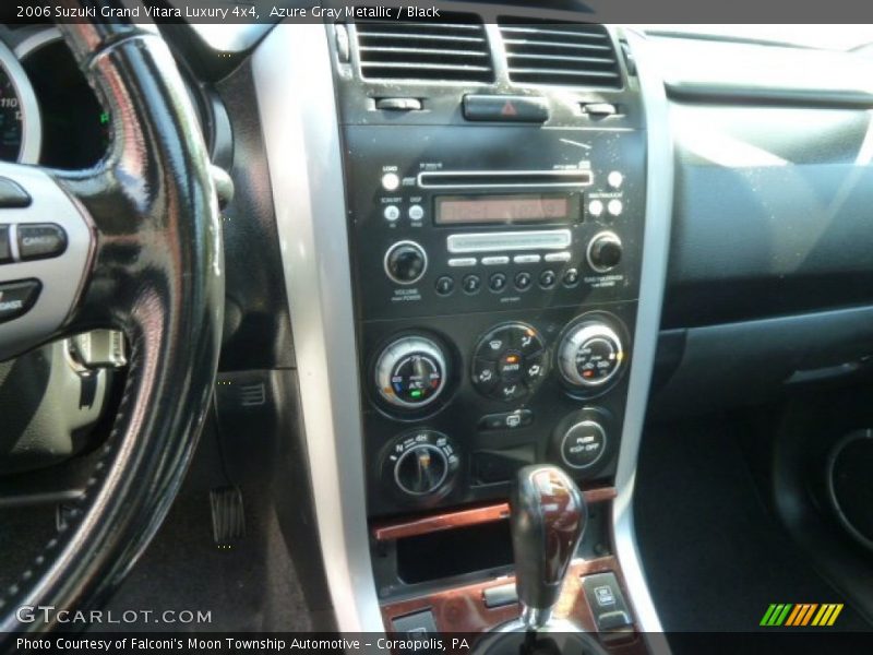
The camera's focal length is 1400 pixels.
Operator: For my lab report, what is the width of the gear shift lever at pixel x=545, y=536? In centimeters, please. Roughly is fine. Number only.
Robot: 5
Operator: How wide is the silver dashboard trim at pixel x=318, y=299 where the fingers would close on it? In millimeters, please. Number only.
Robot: 43
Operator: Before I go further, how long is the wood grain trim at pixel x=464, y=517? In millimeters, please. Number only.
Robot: 203
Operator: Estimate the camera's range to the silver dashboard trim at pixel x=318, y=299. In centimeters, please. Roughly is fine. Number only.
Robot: 106
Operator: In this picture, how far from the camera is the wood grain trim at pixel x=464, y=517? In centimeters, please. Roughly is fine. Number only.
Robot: 116
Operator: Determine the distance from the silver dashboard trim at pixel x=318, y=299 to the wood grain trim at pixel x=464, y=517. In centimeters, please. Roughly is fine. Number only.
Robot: 24
